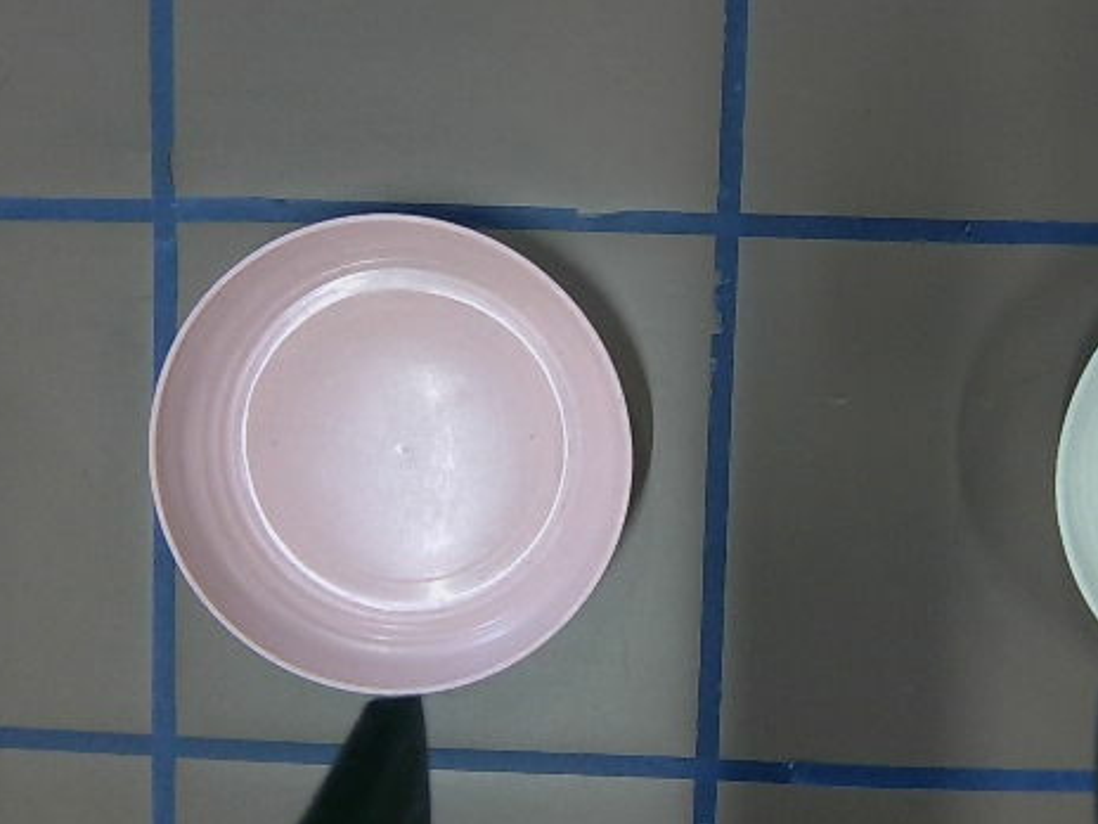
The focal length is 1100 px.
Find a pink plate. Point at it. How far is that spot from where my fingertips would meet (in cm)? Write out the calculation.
Where the fingertips would meet: pixel (754, 715), depth ≈ 16.0 cm
Pink plate: pixel (391, 436), depth ≈ 48.2 cm
Ahead = object depth - fingertip depth = 48.2 - 16.0 = 32.2 cm
Right of the fingertips ≈ -13.4 cm
Down from the fingertips ≈ -0.7 cm
Distance = √(ahead² + right² + down²) = √(32.2² + (-13.4)² + (-0.7)²) = 34.9 cm
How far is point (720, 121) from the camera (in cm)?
46.9
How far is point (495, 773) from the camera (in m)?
0.495
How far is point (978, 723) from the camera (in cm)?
48.6
